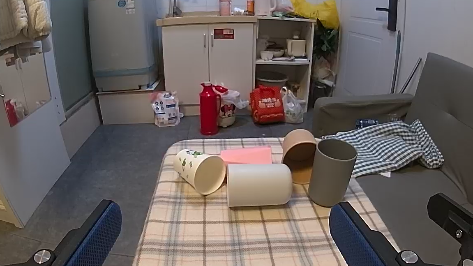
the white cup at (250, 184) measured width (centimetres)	6.8
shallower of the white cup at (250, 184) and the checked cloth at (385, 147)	white cup
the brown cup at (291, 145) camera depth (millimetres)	448
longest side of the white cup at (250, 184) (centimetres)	10.3
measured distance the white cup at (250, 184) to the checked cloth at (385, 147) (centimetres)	77.6
